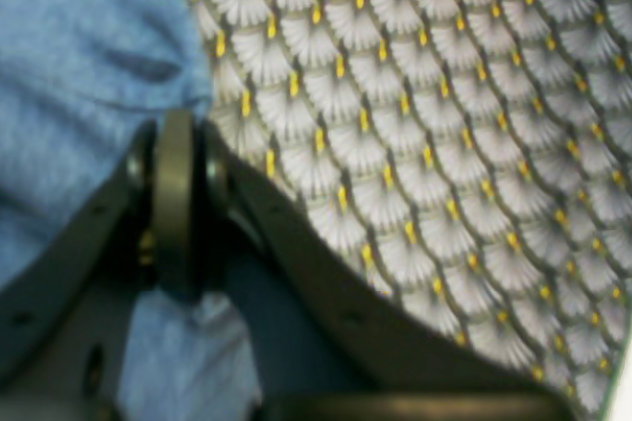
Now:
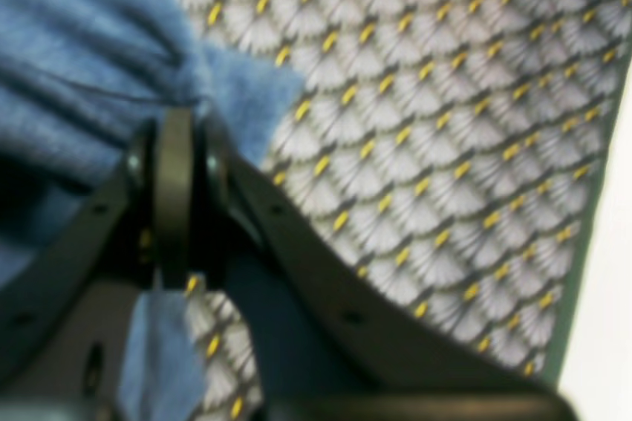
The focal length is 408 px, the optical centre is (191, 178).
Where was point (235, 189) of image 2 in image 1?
on the gripper
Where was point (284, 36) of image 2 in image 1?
hidden
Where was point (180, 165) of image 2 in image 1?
moved
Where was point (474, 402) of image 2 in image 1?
on the gripper
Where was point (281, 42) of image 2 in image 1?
hidden
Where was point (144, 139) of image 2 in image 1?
on the gripper
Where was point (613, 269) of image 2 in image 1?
out of view
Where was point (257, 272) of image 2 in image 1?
on the gripper
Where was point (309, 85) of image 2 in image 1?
hidden
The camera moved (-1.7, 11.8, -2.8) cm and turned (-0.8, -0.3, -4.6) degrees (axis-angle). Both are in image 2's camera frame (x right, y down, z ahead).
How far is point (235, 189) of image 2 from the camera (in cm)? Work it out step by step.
In image 1: it moves with the camera, so can't triangulate
Estimated depth ≈ 9.2 cm
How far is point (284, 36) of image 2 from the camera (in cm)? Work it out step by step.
In image 1: hidden, so can't triangulate
Estimated depth ≈ 19.8 cm
